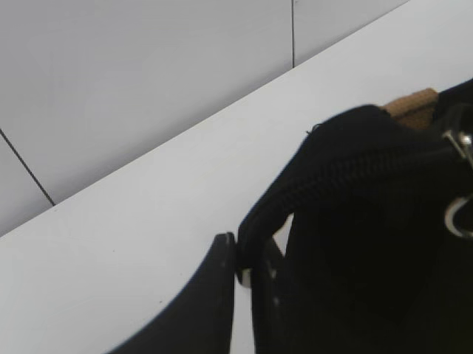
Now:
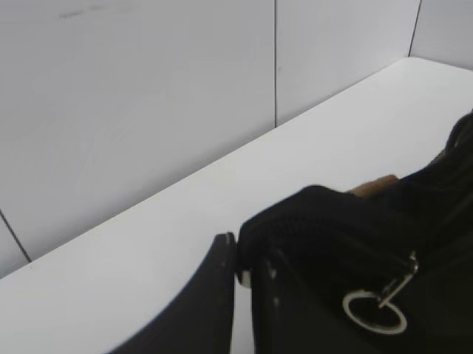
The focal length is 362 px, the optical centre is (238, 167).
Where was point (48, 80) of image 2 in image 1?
[52, 17]
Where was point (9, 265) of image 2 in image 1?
[32, 209]
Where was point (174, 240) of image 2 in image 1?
[191, 183]
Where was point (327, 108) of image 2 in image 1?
[349, 45]
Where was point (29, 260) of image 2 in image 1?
[52, 204]
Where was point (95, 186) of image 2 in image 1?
[110, 131]
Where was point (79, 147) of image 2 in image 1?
[90, 89]
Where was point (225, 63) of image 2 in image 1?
out of view
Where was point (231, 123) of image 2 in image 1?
[246, 64]
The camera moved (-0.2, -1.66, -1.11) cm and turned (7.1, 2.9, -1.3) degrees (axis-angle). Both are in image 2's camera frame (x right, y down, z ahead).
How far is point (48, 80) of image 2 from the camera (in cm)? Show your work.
In image 1: (52, 17)
Lens distortion: small
Without the rotation = (52, 17) rotated by (-7.1, -2.9, 1.3) degrees = (40, 60)
Parallax in y = 60 - 80 = -20 px
Pixels from centre = 60 - 167 = -107 px
Depth = (focal length * move down - pixels from centre * move ahead) / parallax = (362 * (-1.66) - (-107) * (-1.11)) / (-20) = (-600.92 - 118.77) / (-20) = -719.69 / (-20) = 36.0 cm
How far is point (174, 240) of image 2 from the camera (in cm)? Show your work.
In image 1: (191, 183)
Lens distortion: small
Without the rotation = (191, 183) rotated by (-7.1, -2.9, 1.3) degrees = (171, 227)
Parallax in y = 227 - 240 = -13 px
Pixels from centre = 227 - 167 = 60 px
Depth = (focal length * move down - pixels from centre * move ahead) / parallax = (362 * (-1.66) - 60 * (-1.11)) / (-13) = (-600.92 - (-66.6)) / (-13) = -534.32 / (-13) = 41.1 cm
